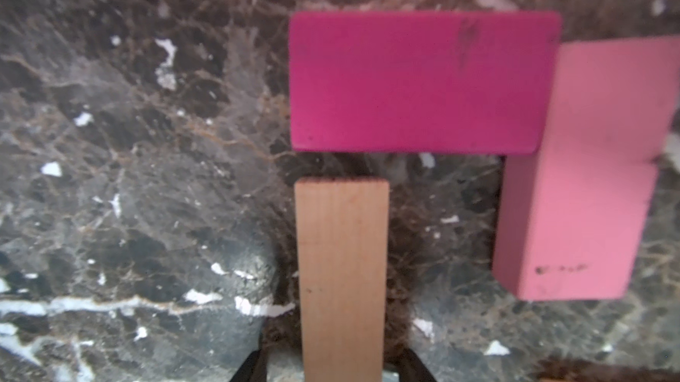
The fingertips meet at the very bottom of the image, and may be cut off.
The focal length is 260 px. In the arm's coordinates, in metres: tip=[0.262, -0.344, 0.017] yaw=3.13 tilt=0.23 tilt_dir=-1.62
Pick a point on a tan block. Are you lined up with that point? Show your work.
Tan block: pixel (342, 300)
Where the gripper would land: (329, 363)
Offset right in the image ≈ 0.004 m
Offset up in the image ≈ 0.032 m
Image right, in the arm's axes = (cos(yaw), sin(yaw)) = (cos(3.13), sin(3.13)) = (-1.000, 0.012)
Image up, in the arm's axes = (-sin(yaw), cos(yaw)) = (-0.012, -1.000)
Move = offset right × image right + offset up × image up = 0.004 × (-1.000, 0.012) + 0.032 × (-0.012, -1.000) = (-0.004, -0.032) m
New position = tip + move = (0.262, -0.344) + (-0.004, -0.032) = (0.258, -0.376) m
Distance to move = √((-0.004)² + (-0.032)²) = 0.032 m
Lined up (within 0.02 m)? 0.032 ≥ 0.02, so no
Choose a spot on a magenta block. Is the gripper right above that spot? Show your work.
Magenta block: pixel (418, 81)
Where the gripper would land: (329, 363)
Offset right in the image ≈ 0.021 m
Offset up in the image ≈ 0.085 m
Image right, in the arm's axes = (cos(yaw), sin(yaw)) = (cos(3.13), sin(3.13)) = (-1.000, 0.012)
Image up, in the arm's axes = (-sin(yaw), cos(yaw)) = (-0.012, -1.000)
Move = offset right × image right + offset up × image up = 0.021 × (-1.000, 0.012) + 0.085 × (-0.012, -1.000) = (-0.022, -0.085) m
New position = tip + move = (0.262, -0.344) + (-0.022, -0.085) = (0.240, -0.429) m
Distance to move = √((-0.022)² + (-0.085)²) = 0.088 m
Lined up (within 0.02 m)? 0.088 ≥ 0.02, so no
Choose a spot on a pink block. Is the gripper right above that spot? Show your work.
Pink block: pixel (589, 193)
Where the gripper would land: (329, 363)
Offset right in the image ≈ 0.065 m
Offset up in the image ≈ 0.061 m
Image right, in the arm's axes = (cos(yaw), sin(yaw)) = (cos(3.13), sin(3.13)) = (-1.000, 0.012)
Image up, in the arm's axes = (-sin(yaw), cos(yaw)) = (-0.012, -1.000)
Move = offset right × image right + offset up × image up = 0.065 × (-1.000, 0.012) + 0.061 × (-0.012, -1.000) = (-0.066, -0.060) m
New position = tip + move = (0.262, -0.344) + (-0.066, -0.060) = (0.196, -0.404) m
Distance to move = √((-0.066)² + (-0.060)²) = 0.089 m
Lined up (within 0.02 m)? 0.089 ≥ 0.02, so no
